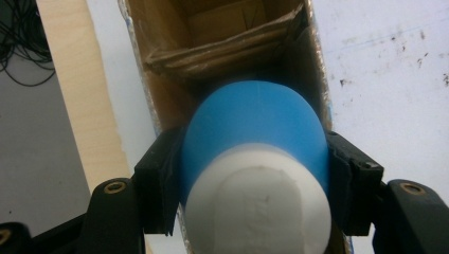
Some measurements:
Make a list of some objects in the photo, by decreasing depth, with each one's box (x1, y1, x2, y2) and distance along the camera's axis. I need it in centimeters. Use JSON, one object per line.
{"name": "black cable", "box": [0, 0, 55, 87], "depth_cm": 101.8}
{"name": "cardboard box", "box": [120, 0, 329, 130], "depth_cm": 14.0}

